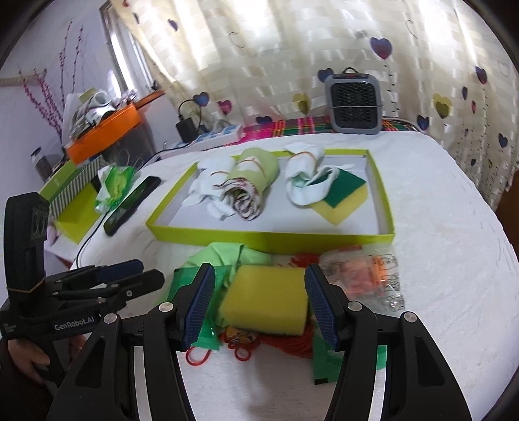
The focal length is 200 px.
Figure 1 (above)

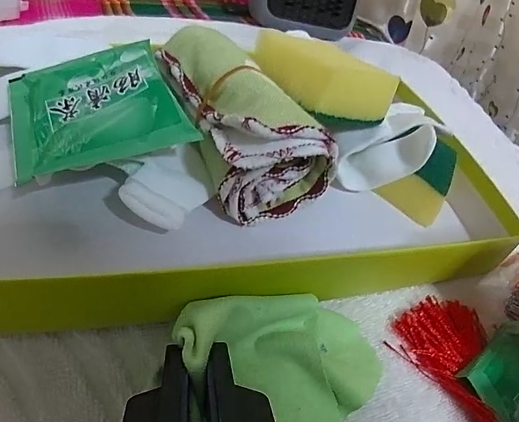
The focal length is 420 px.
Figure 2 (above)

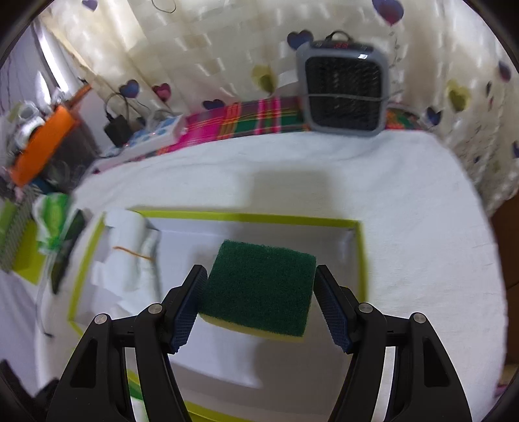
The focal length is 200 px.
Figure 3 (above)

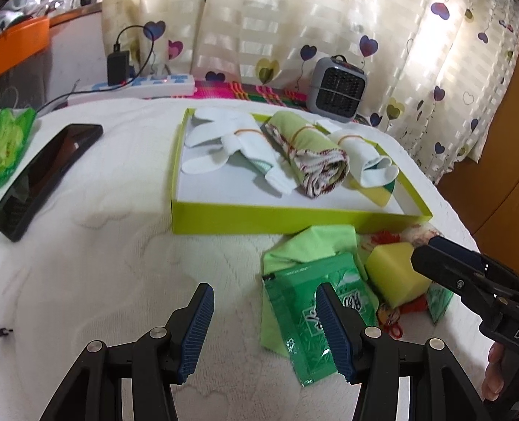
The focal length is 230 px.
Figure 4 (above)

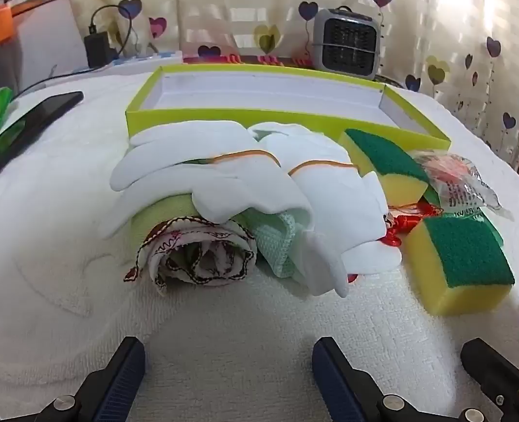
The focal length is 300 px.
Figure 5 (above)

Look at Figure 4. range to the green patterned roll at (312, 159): 0.185 m.
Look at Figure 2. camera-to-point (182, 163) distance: 0.169 m.
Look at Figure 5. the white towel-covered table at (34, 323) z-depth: 0.105 m.
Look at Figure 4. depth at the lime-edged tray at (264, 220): 0.161 m.
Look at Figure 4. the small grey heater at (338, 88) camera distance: 0.395 m.
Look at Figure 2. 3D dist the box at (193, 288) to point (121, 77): 0.100 m.
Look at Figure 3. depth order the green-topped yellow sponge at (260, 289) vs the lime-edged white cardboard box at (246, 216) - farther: The lime-edged white cardboard box.
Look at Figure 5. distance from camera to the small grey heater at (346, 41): 0.448 m.
